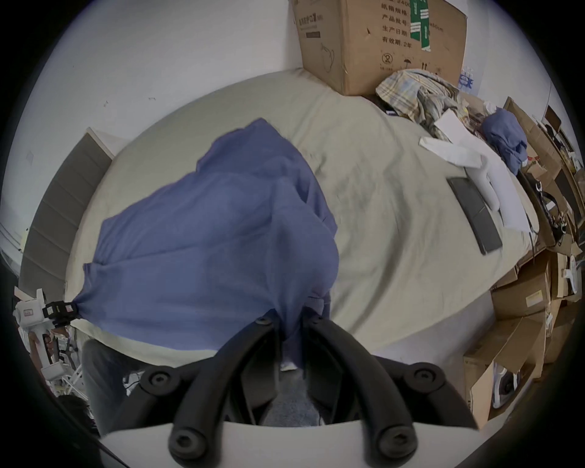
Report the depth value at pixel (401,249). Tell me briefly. Estimated at 0.192 metres.
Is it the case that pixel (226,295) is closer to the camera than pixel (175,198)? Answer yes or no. Yes.
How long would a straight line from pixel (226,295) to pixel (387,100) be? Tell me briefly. About 0.566 metres apart.
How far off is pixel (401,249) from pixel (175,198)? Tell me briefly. Somewhere around 0.386 metres.
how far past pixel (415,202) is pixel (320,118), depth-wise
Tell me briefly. 0.127 metres more distance.
